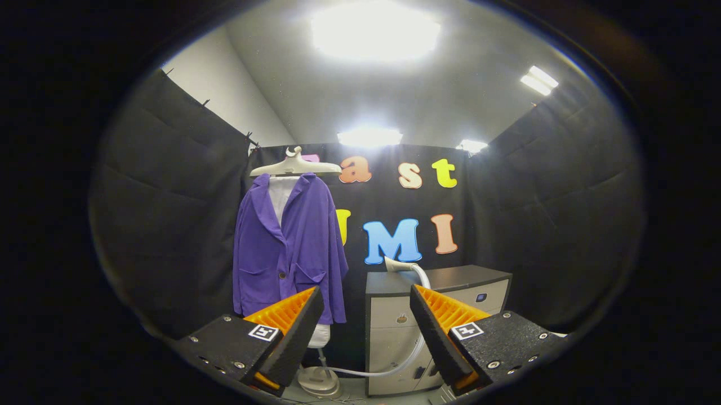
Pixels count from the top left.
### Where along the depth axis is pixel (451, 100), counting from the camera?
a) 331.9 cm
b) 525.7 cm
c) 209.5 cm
c

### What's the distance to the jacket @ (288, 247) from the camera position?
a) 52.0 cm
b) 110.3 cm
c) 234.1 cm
a

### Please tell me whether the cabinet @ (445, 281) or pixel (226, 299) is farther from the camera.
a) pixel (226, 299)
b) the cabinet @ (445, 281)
a

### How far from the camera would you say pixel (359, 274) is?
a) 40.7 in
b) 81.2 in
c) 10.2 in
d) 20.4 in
a

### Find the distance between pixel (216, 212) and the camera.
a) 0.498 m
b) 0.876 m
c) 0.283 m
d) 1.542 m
b

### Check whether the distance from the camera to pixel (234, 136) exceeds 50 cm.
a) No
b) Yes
b

